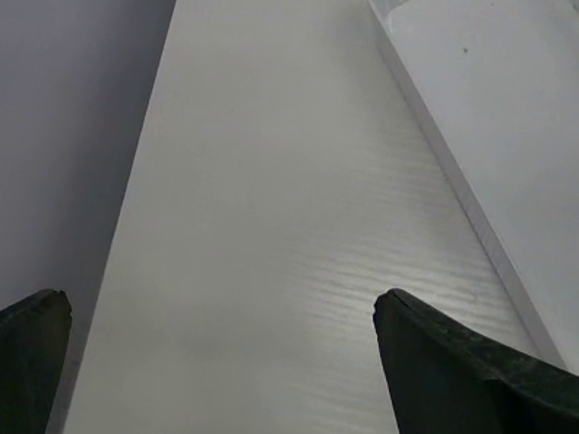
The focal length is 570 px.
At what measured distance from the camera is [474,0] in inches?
10.34

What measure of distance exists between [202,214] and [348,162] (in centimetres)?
7.3

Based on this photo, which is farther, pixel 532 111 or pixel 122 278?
pixel 122 278

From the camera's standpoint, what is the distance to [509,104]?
0.25 m

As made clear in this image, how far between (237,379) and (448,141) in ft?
0.44

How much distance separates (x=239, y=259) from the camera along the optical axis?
263mm

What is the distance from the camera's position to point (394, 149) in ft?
0.85

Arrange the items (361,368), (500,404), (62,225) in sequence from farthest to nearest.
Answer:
(62,225)
(361,368)
(500,404)

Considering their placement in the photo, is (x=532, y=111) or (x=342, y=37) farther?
(x=342, y=37)

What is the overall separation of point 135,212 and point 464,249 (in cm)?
15.5

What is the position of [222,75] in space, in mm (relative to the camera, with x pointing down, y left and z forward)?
(-71, 34, 289)

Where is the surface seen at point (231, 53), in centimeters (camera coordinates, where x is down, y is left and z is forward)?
(-8.3, 3.0, 29.1)

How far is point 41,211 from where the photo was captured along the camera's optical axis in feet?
0.92

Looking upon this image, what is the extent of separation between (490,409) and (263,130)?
20.9cm

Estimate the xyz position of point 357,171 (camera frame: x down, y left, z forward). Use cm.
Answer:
(-2.0, -3.0, 26.0)

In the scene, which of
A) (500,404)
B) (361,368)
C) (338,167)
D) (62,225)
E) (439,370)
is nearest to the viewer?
(500,404)

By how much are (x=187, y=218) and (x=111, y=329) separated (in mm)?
65

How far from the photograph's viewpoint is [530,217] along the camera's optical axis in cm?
23.6

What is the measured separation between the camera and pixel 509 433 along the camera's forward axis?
0.255ft

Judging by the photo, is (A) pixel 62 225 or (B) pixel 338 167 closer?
(B) pixel 338 167

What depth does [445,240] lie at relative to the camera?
0.798 ft

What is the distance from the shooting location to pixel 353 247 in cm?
25.2

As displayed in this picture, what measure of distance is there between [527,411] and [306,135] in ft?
0.68
